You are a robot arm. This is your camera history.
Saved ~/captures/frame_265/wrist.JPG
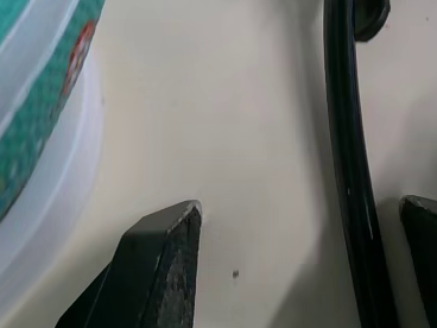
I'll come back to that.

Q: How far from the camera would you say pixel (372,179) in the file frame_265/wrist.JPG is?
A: 0.101 metres
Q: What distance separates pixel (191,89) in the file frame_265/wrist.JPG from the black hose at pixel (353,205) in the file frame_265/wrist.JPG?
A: 0.050 metres
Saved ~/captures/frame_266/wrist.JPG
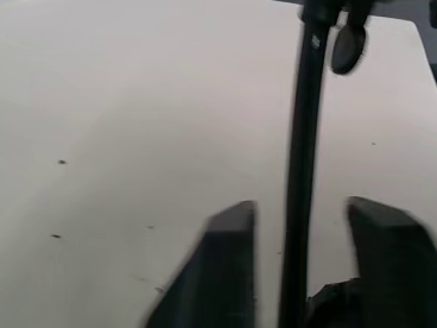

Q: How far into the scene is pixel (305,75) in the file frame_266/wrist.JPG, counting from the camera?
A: 0.088 metres
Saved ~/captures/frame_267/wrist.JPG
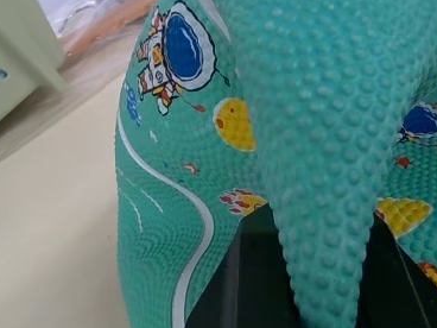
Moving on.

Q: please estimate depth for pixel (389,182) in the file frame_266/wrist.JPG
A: 0.258 metres
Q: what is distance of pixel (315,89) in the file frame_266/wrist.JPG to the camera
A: 0.088 metres
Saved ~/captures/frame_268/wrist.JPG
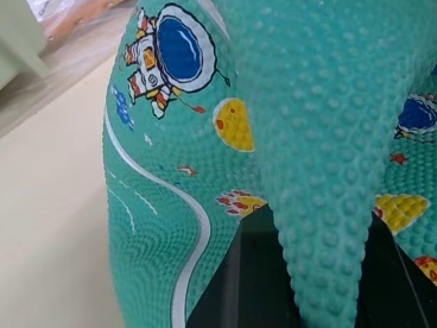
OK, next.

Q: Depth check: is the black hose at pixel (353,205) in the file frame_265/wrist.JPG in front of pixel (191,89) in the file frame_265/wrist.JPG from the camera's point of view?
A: Yes
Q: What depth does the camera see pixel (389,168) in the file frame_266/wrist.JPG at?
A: 0.271 metres
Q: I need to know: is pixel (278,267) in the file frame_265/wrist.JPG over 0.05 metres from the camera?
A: Yes
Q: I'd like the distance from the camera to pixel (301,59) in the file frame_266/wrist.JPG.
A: 0.089 metres
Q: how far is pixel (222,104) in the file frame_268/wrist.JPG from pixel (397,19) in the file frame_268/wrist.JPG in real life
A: 0.047 metres
